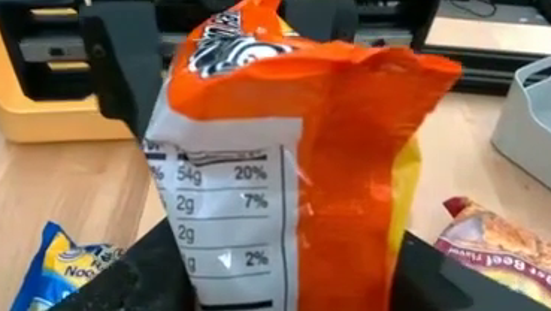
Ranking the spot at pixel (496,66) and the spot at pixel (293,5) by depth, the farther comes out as the spot at pixel (496,66).
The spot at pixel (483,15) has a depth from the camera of 2.616 m.
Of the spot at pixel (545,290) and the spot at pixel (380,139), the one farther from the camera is the spot at pixel (545,290).
